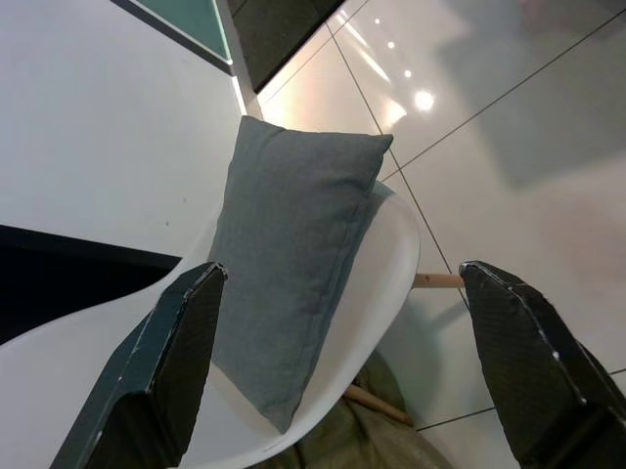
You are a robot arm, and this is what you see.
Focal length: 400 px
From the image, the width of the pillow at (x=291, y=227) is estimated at 21.1 cm.
